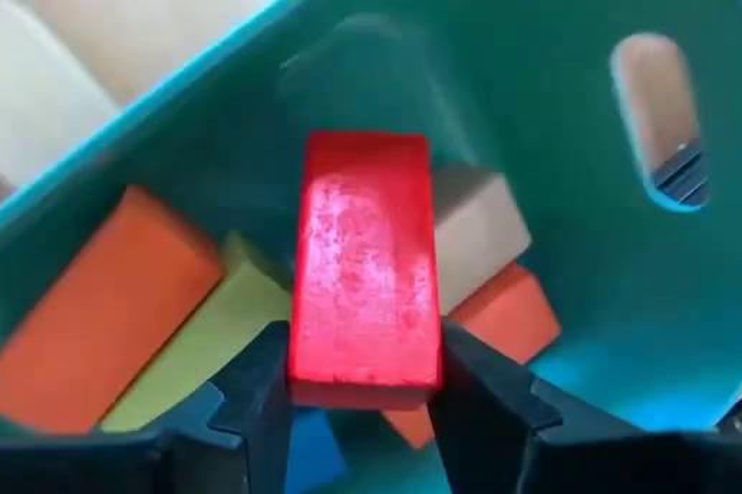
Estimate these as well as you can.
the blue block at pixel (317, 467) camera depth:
160 millimetres
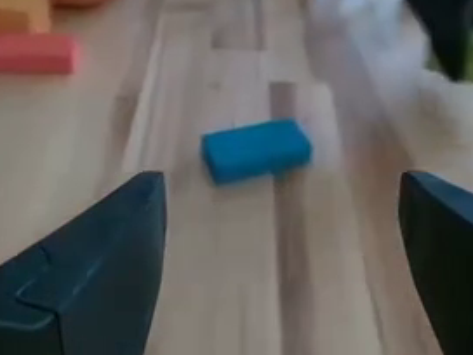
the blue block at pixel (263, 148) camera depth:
327 millimetres
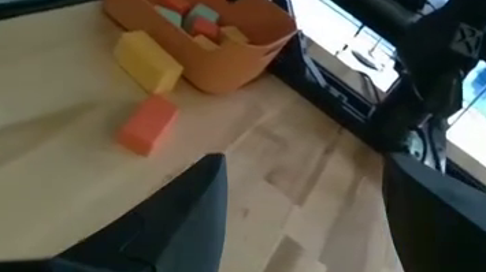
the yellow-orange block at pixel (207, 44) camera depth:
446 millimetres
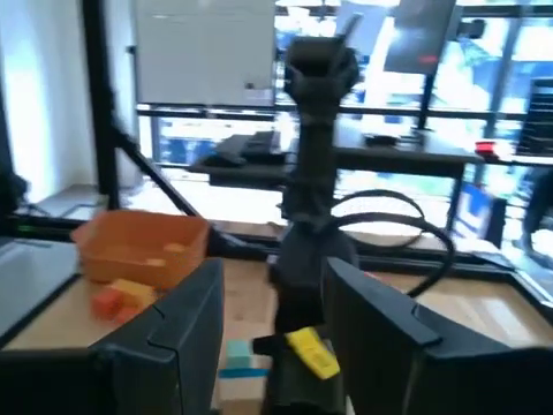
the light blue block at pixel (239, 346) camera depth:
435 millimetres
